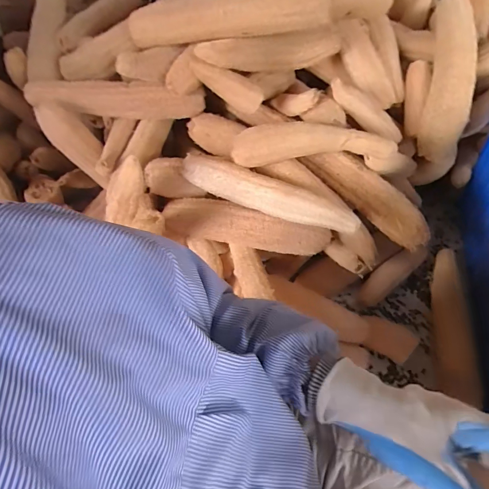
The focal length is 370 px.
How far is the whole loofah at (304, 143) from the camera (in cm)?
76.1
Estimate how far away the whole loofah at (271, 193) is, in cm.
75.1
